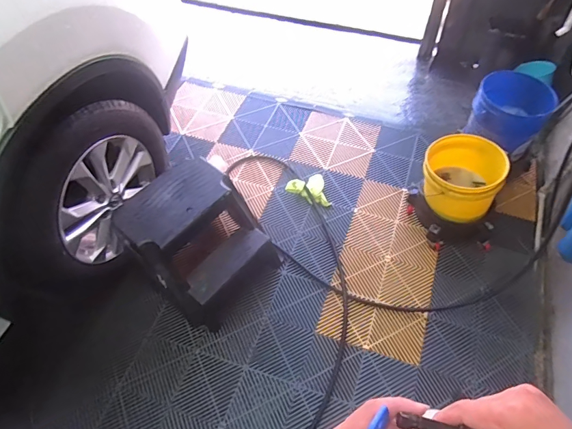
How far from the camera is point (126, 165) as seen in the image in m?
1.512

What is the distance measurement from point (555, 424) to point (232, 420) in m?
1.253

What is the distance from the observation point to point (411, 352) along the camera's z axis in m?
1.443

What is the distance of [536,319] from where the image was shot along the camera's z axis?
1.487 m

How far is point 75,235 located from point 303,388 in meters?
0.921

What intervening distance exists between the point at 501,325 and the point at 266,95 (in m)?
1.665

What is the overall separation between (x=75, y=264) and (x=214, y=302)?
493mm

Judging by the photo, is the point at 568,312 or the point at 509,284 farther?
the point at 509,284

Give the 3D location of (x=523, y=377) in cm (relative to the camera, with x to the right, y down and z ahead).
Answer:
(86.7, 59.4, 139.6)

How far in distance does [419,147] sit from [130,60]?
140.3 centimetres

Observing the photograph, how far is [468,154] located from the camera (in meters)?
1.575

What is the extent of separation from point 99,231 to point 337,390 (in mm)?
1034

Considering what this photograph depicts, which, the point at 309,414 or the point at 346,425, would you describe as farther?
the point at 309,414

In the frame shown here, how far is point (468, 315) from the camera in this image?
1498 mm

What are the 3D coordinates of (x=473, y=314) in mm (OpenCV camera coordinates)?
(726, 388, 1498)

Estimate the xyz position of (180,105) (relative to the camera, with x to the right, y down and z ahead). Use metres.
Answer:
(-0.592, -0.615, 2.292)

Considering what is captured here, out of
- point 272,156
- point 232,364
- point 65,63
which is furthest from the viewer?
point 272,156

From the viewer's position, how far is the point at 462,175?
165.2 centimetres

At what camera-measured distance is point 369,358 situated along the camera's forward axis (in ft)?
4.720

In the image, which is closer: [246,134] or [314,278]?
[314,278]

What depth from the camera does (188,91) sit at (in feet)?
7.650

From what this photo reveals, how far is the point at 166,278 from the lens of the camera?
1395 mm

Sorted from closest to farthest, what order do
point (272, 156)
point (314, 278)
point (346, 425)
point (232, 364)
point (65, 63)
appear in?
point (346, 425), point (65, 63), point (232, 364), point (314, 278), point (272, 156)
